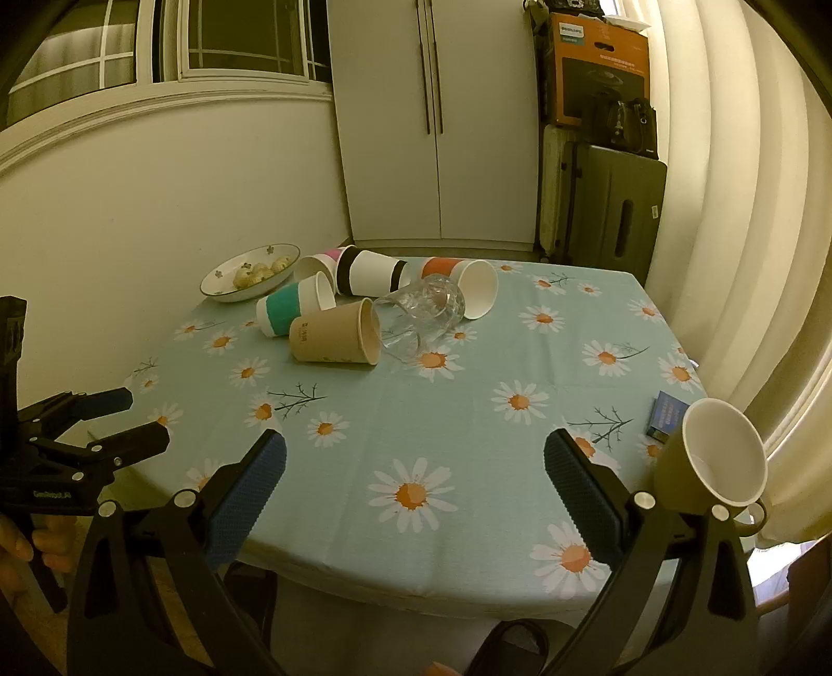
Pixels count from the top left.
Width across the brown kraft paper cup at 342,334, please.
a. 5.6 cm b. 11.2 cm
a.
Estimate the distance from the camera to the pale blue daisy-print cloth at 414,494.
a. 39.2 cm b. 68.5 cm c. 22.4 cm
c.
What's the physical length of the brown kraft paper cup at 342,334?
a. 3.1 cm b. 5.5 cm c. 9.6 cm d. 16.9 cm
c.
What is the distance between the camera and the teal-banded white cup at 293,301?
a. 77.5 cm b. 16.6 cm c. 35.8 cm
c.
